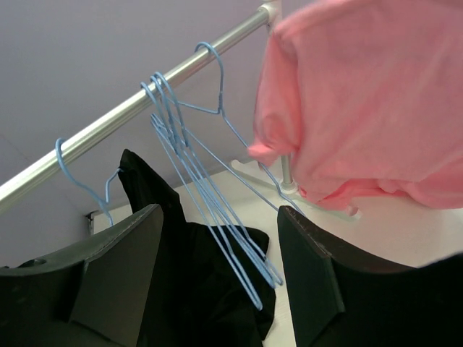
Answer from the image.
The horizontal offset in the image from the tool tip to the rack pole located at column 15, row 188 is 18 cm left.
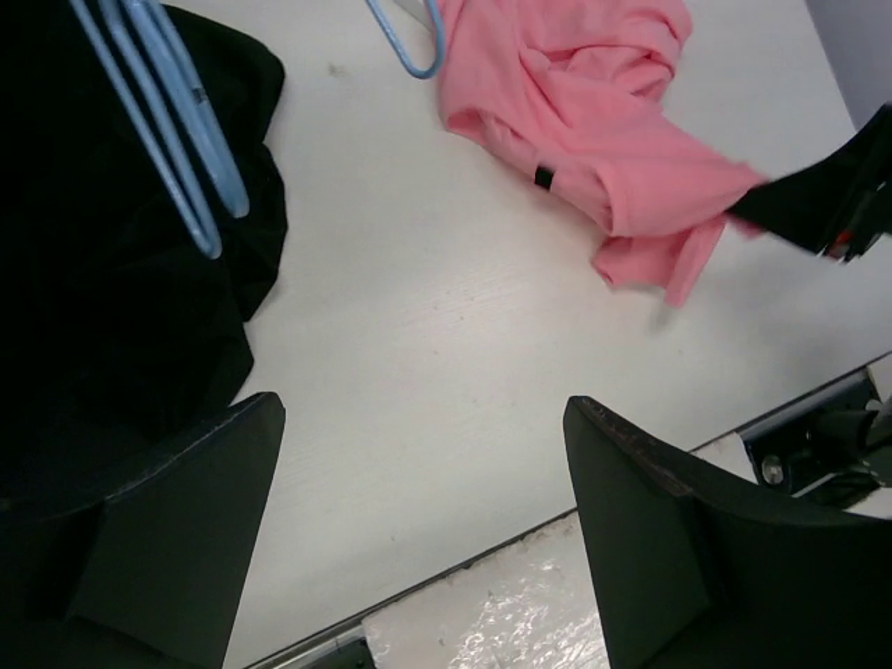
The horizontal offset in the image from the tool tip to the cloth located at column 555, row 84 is 11 cm right.
